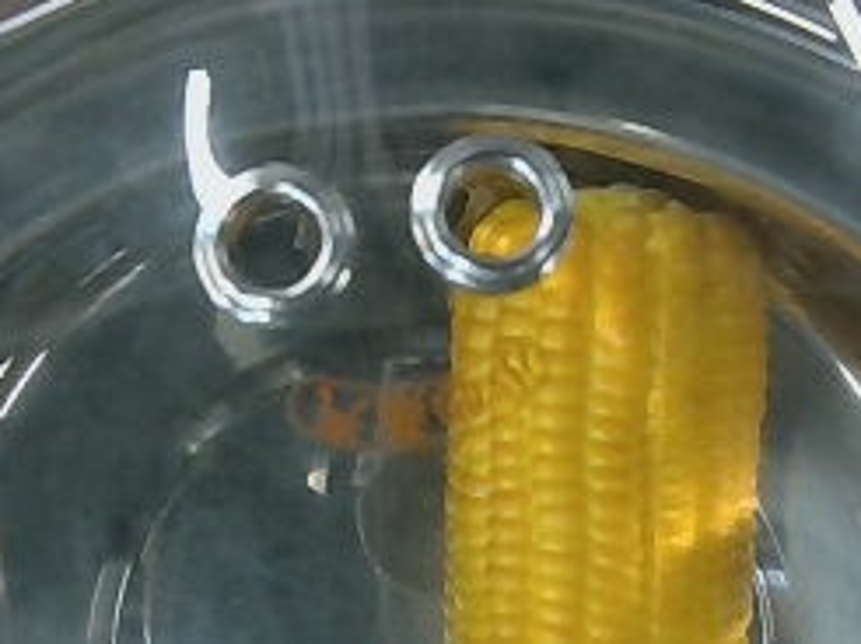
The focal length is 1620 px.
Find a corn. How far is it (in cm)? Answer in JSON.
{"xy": [603, 379], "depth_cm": 25.2}
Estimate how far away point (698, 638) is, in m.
0.265
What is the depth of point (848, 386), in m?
0.257
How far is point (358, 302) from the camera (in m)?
0.252
